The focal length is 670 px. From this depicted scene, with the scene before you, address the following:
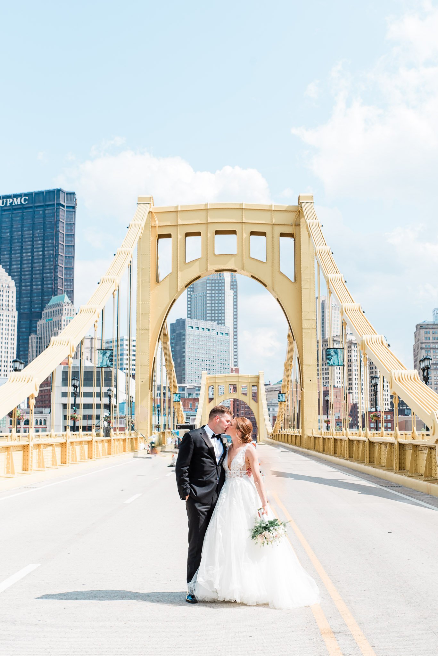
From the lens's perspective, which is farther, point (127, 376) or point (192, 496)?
point (127, 376)

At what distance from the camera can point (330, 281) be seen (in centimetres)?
3281

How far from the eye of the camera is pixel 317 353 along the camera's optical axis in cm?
4753

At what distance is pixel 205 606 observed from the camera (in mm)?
5664

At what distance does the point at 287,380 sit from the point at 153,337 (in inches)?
881

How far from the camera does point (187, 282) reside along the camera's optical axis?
4228 centimetres

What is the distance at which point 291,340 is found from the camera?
174ft

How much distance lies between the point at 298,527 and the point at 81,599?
4923 mm

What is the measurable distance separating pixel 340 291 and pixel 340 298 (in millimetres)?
1145

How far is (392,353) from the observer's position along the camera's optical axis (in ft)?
71.3

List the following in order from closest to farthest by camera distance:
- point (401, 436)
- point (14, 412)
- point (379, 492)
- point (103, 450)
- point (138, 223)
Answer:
point (379, 492), point (14, 412), point (401, 436), point (103, 450), point (138, 223)

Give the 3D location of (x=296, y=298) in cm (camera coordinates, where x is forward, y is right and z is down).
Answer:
(4206, 488, -188)

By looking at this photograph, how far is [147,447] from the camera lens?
37.8 m

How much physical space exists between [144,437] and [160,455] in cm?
218

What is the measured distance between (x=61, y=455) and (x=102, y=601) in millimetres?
17971

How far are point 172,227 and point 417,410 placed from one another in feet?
93.2

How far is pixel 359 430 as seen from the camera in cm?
2736

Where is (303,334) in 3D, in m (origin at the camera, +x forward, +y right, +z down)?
(40.72, 5.15, 0.40)

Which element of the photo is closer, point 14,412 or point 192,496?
point 192,496

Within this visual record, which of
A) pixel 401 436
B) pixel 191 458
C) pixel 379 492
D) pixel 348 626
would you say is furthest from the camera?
pixel 401 436

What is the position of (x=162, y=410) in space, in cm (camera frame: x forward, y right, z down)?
(4912, -415, 607)

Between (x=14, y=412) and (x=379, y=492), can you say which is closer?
(x=379, y=492)

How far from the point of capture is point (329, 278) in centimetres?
3312
